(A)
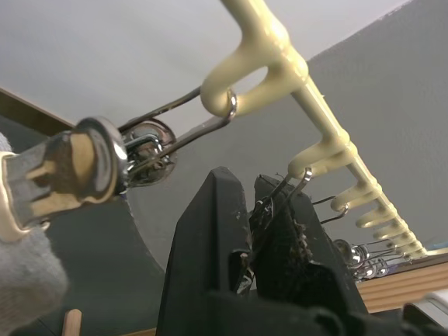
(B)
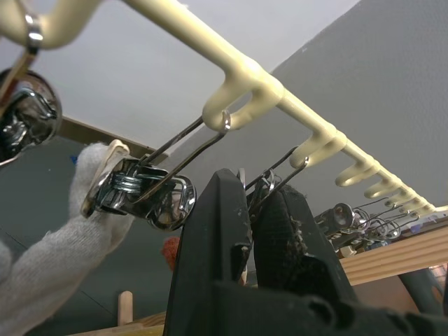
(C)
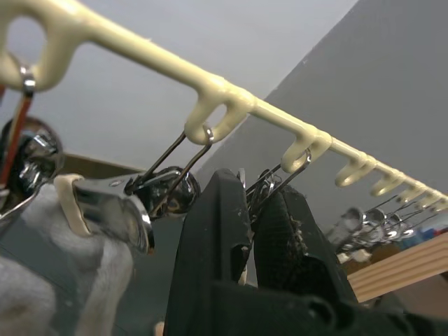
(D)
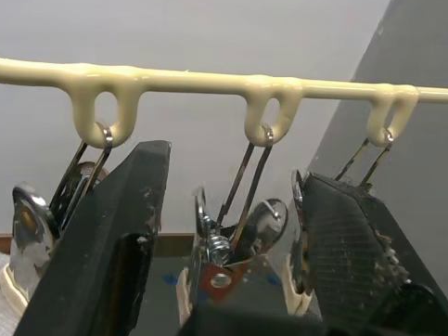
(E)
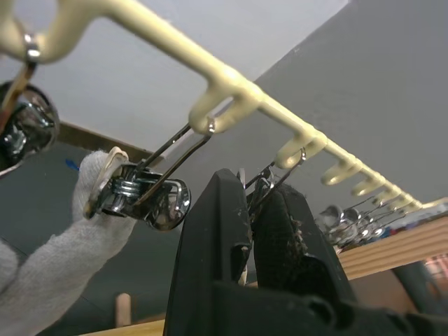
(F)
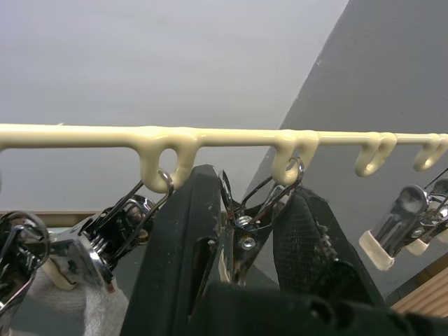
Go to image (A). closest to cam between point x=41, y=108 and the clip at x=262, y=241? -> The clip at x=262, y=241.
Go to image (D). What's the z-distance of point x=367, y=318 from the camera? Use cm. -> 6.9 cm.
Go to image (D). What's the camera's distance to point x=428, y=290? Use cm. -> 6.4 cm.
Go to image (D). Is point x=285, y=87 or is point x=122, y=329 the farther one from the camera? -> Point x=285, y=87.
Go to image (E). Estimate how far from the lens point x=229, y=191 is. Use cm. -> 7.7 cm.
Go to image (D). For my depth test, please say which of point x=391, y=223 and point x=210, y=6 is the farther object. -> Point x=210, y=6.
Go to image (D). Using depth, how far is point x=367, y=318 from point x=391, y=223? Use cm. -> 2.0 cm.
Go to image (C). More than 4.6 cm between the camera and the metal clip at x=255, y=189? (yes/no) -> Yes.
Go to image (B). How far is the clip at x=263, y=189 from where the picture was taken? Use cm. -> 9.2 cm.
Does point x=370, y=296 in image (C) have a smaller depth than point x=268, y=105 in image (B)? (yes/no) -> No.
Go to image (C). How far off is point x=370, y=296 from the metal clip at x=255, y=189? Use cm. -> 50.6 cm.
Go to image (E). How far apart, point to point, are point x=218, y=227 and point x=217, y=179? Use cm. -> 2.1 cm.
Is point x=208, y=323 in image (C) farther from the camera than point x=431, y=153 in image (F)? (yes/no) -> No.
